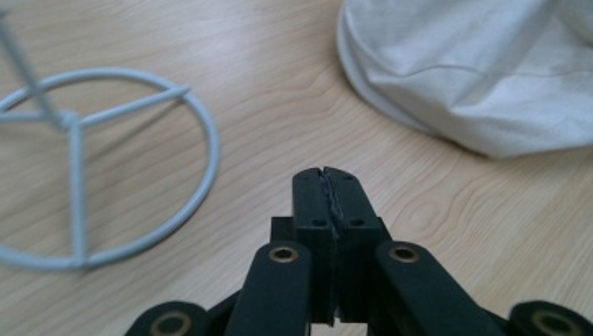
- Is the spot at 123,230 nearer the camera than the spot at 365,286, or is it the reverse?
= spot at 365,286
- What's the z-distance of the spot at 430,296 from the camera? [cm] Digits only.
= 6.1
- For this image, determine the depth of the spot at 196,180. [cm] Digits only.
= 19.8
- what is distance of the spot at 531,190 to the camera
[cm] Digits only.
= 23.3
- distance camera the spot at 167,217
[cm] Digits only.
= 18.2
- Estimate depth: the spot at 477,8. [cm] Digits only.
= 23.9
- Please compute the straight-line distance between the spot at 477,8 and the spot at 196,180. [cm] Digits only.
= 21.2
